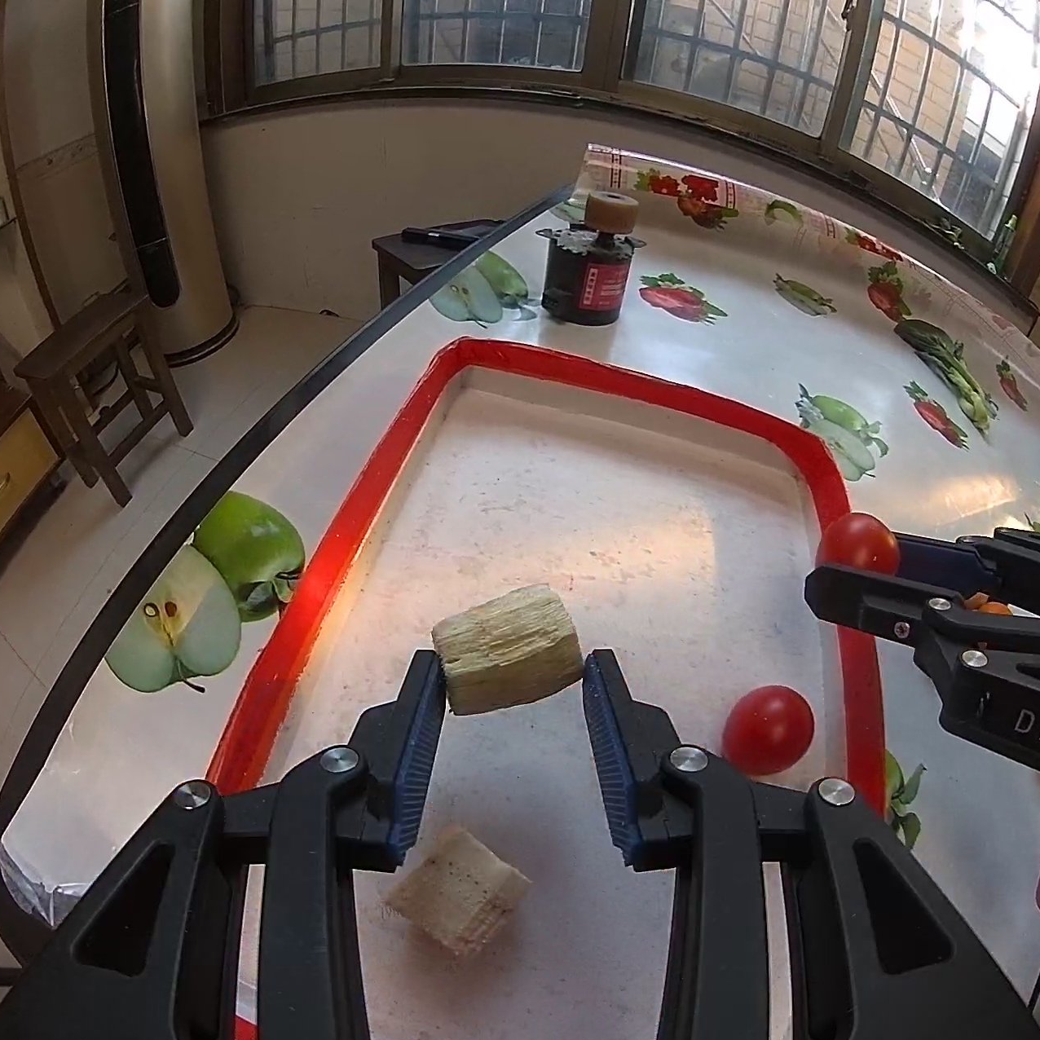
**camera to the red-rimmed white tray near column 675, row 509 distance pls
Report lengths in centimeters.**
22.2 centimeters

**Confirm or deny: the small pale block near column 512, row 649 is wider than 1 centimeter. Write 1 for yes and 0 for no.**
1

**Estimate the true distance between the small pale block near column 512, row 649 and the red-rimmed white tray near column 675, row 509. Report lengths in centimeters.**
13.6 centimeters

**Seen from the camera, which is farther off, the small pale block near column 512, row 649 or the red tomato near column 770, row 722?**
The red tomato

